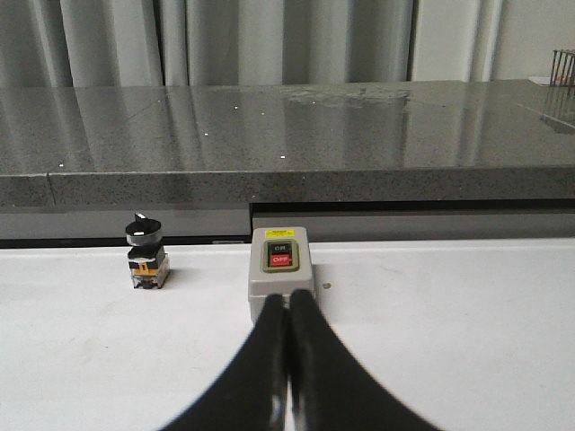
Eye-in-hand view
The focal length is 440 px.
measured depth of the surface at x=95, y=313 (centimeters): 42.6
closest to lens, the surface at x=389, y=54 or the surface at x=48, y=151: surface at x=48, y=151
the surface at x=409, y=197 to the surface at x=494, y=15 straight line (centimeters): 73.2
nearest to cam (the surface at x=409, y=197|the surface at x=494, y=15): surface at x=409, y=197
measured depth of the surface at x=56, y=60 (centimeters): 103.2
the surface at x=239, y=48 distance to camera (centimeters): 107.4
